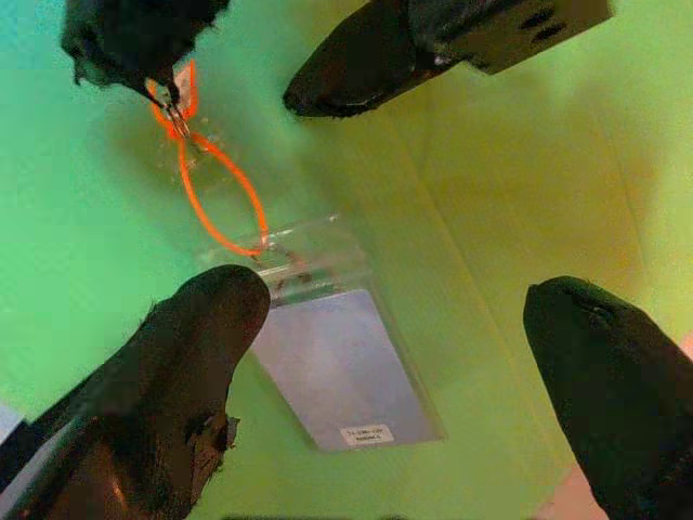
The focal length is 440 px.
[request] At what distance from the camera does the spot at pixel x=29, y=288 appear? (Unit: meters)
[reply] Looks like 0.13 meters.
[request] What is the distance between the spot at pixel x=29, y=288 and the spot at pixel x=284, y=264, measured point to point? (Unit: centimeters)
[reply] Roughly 8 centimeters.
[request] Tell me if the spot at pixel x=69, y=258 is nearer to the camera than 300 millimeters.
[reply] Yes.
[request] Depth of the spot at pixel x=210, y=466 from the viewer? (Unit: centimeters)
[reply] I'd say 7 centimeters.
